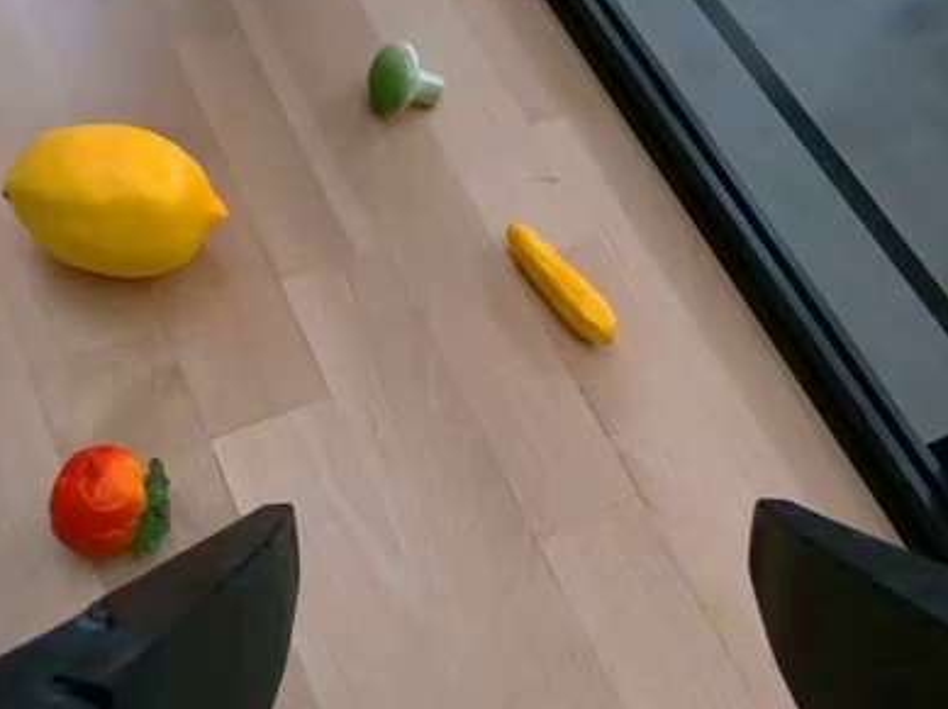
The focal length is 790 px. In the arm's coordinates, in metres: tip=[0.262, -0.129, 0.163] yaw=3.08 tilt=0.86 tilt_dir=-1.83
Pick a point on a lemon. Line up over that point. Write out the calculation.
Lemon: at (115, 203)
Where the gripper would land: (362, 701)
Gap right in the image ≈ -0.095 m
Gap up in the image ≈ 0.145 m
Image right, in the arm's axes = (cos(yaw), sin(yaw)) = (cos(3.08), sin(3.08)) = (-0.998, 0.062)
Image up, in the arm's axes = (-sin(yaw), cos(yaw)) = (-0.062, -0.998)
Move = gap right × image right + gap up × image up = -0.095 × (-0.998, 0.062) + 0.145 × (-0.062, -0.998) = (0.086, -0.151) m
Goal = tip + move = (0.262, -0.129) + (0.086, -0.151) = (0.348, -0.280) m
Distance to move = √(0.086² + (-0.151)²) = 0.174 m
Lined up to begin with (within 0.02 m)? 0.174 ≥ 0.02, so no
